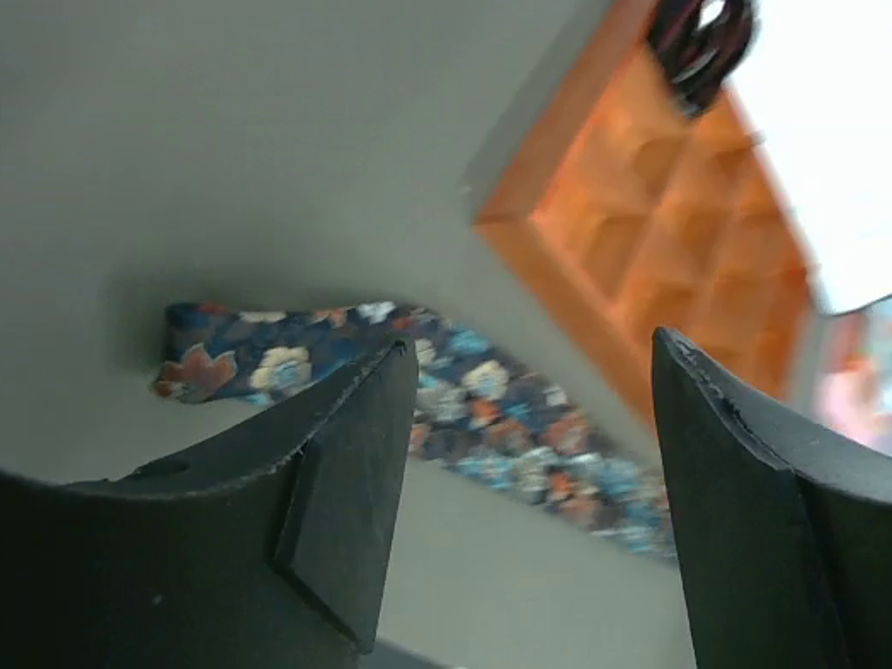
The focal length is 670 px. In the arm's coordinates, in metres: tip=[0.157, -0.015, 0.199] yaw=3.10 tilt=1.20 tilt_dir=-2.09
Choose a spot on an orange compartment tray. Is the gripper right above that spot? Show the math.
Orange compartment tray: at (634, 213)
Going straight down, the gripper lands at: (231, 340)
Gap right in the image ≈ 0.273 m
Gap up in the image ≈ 0.083 m
Image right, in the arm's axes = (cos(yaw), sin(yaw)) = (cos(3.10), sin(3.10)) = (-0.999, 0.042)
Image up, in the arm's axes = (-sin(yaw), cos(yaw)) = (-0.042, -0.999)
Move = gap right · image right + gap up · image up = 0.273 · (-0.999, 0.042) + 0.083 · (-0.042, -0.999) = (-0.276, -0.071) m
New position = tip + move = (0.157, -0.015) + (-0.276, -0.071) = (-0.119, -0.086) m
Distance to move = √((-0.276)² + (-0.071)²) = 0.285 m
Lined up (within 0.02 m)? 0.285 ≥ 0.02, so no
